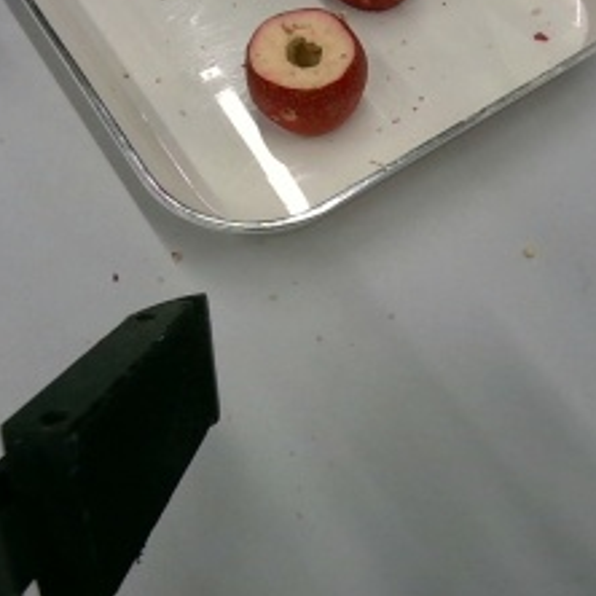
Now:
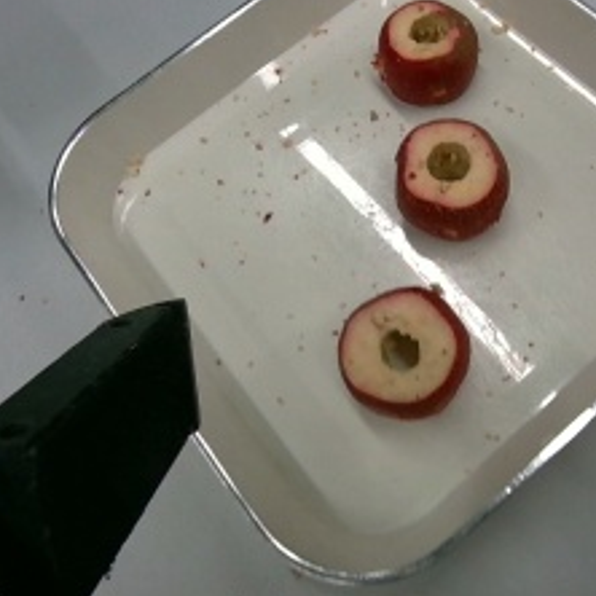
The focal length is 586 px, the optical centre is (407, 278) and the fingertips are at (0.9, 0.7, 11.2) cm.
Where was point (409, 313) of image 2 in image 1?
[316, 24]
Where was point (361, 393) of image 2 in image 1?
[263, 80]
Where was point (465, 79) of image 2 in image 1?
out of view
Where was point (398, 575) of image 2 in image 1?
[284, 229]
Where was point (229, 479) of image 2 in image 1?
[129, 150]
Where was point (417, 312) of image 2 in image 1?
[323, 24]
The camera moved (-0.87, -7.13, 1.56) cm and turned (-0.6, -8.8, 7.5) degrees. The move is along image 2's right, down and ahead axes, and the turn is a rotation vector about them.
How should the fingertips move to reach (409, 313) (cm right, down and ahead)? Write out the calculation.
Same point in image 1: (316, 24)
Lens distortion: small
Without the rotation = (316, 24) rotated by (0.6, 8.8, -7.5) degrees = (374, 29)
Parallax in y = 29 - 313 = -284 px
Pixels from centre = 29 - 278 = -249 px
Depth = (focal length * move down - pixels from centre * move ahead) / parallax = (586 * (-7.13) - (-249) * 1.56) / (-284) = (-4178.18 - (-388.44)) / (-284) = -3789.74 / (-284) = 13.3 cm
Right of the camera = (x - centre x) * depth / focal length = (409 - 407) * 13.3 / 586 = 0.0 cm
Down from the camera = (y - centre y) * depth / focal length = (313 - 278) * 13.3 / 586 = 0.8 cm
From the fingertips = (right, down, depth) - fingertips = (0.0, 0.8, 13.3) - (0.9, 0.7, 11.2) = (-0.9, 0.1, 2.1) cm
Between the fingers? no
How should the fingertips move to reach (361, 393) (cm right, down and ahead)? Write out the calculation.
Same point in image 1: (263, 80)
Lens distortion: small
Without the rotation = (263, 80) rotated by (0.6, 8.8, -7.5) degrees = (331, 93)
Parallax in y = 93 - 393 = -300 px
Pixels from centre = 93 - 278 = -185 px
Depth = (focal length * move down - pixels from centre * move ahead) / parallax = (586 * (-7.13) - (-185) * 1.56) / (-300) = (-4178.18 - (-288.6)) / (-300) = -3889.58 / (-300) = 13.0 cm
Right of the camera = (x - centre x) * depth / focal length = (361 - 407) * 13.0 / 586 = -1.0 cm
Down from the camera = (y - centre y) * depth / focal length = (393 - 278) * 13.0 / 586 = 2.6 cm
From the fingertips = (right, down, depth) - fingertips = (-1.0, 2.6, 13.0) - (0.9, 0.7, 11.2) = (-1.9, 1.9, 1.8) cm
Between the fingers? no
